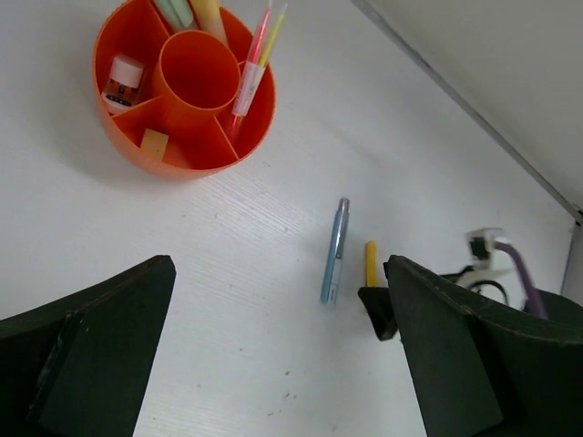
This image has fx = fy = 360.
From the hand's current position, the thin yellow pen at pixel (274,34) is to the left.
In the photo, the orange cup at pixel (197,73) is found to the left of the gripper.
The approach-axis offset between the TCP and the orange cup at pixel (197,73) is 21 cm.
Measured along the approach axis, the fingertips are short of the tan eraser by 18 cm.
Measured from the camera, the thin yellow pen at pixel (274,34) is 31 cm away.
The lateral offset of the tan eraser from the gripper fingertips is 12 cm left.
